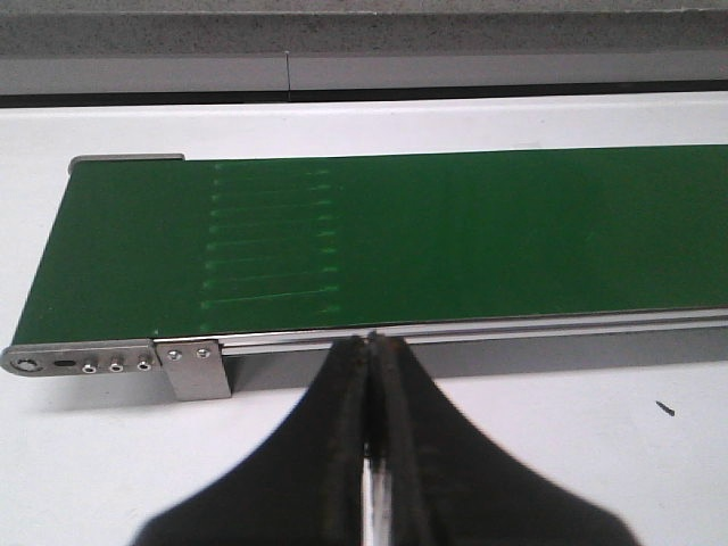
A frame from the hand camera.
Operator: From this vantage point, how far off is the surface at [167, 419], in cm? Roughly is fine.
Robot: 36
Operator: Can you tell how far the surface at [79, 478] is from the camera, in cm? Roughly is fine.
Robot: 33
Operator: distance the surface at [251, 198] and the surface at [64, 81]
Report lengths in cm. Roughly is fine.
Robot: 29
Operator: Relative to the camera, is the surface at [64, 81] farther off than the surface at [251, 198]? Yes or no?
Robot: yes
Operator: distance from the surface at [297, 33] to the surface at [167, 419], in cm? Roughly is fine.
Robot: 36
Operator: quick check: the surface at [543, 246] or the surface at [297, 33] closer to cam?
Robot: surface at [543, 246]
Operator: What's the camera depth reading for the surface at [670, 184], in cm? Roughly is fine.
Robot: 43
